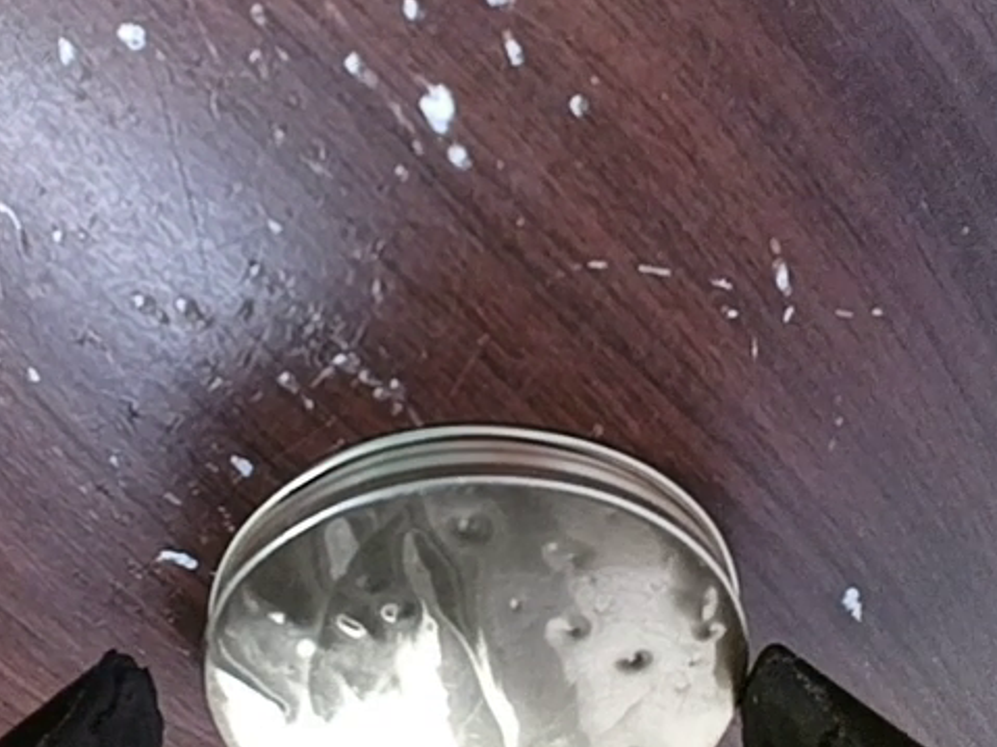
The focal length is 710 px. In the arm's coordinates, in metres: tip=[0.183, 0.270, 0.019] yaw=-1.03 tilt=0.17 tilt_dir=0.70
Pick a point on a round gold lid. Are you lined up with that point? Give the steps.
Round gold lid: at (477, 625)
Where the gripper would land: (446, 702)
Error right in the picture ≈ 0.004 m
Error up in the picture ≈ 0.015 m
Picture right, in the arm's axes = (cos(yaw), sin(yaw)) = (cos(-1.03), sin(-1.03)) = (0.515, -0.857)
Picture up, in the arm's axes = (-sin(yaw), cos(yaw)) = (0.857, 0.515)
Move = error right × picture right + error up × picture up = 0.004 × (0.515, -0.857) + 0.015 × (0.857, 0.515) = (0.015, 0.004) m
Goal = tip + move = (0.183, 0.270) + (0.015, 0.004) = (0.198, 0.274) m
Distance to move = √(0.015² + 0.004²) = 0.016 m
Lined up (within 0.02 m)? 0.016 < 0.02, so yes
